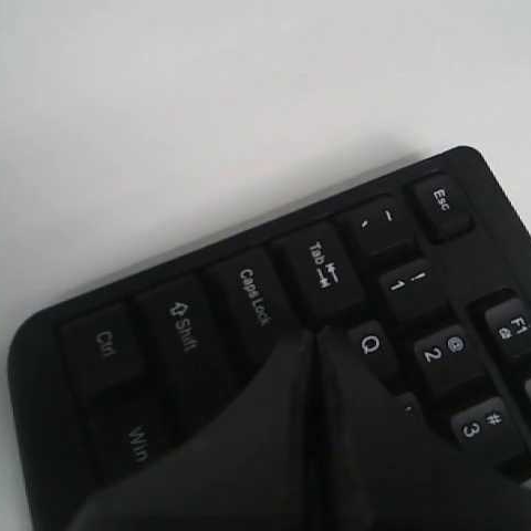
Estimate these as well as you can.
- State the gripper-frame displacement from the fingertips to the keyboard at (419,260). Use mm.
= 28 to the right; 20 up; 30 forward
